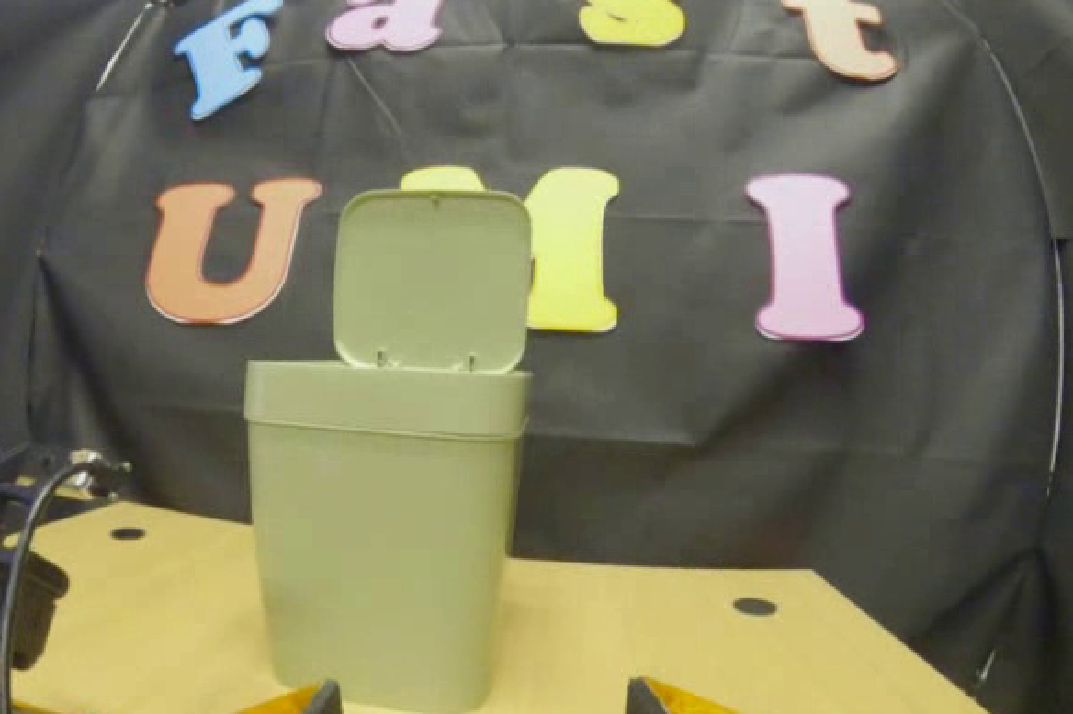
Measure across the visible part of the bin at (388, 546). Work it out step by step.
True span ≈ 19.2 cm
Edge pixels: (249, 448), (517, 452)
Span in pixels = sqrt((517 - 249)^2 + (452 - 448)^2) = 268 px
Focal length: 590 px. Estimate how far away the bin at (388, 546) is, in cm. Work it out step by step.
Depth = focal length * true span / span in pixels = 590 * 19.2 / 268 = 42.3 cm
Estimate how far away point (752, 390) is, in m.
0.792
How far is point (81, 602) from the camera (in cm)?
51.2
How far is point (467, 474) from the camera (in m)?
0.392
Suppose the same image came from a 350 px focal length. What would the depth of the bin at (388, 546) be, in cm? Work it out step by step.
Depth = focal length * true span / span in pixels = 350 * 19.2 / 268 = 25.1 cm
